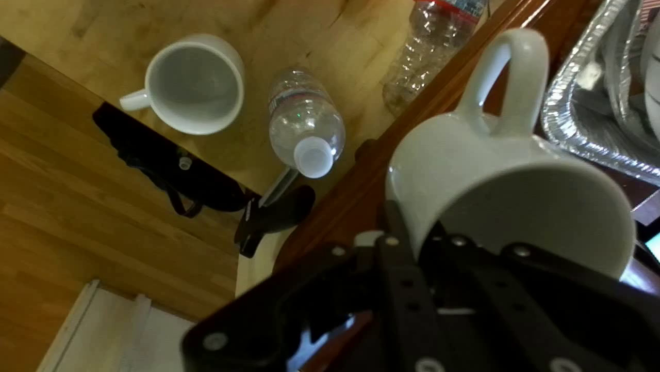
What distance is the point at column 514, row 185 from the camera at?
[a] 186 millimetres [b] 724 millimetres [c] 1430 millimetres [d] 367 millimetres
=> [a]
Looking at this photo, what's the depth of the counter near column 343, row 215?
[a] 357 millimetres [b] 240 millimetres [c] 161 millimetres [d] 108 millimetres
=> [a]
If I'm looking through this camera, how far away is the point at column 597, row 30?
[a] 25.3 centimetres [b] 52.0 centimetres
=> [a]
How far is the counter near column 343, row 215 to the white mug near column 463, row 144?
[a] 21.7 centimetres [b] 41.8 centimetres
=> [a]
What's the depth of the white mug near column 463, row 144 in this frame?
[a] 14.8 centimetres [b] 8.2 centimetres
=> [a]
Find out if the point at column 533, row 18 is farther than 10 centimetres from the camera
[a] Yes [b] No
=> [a]
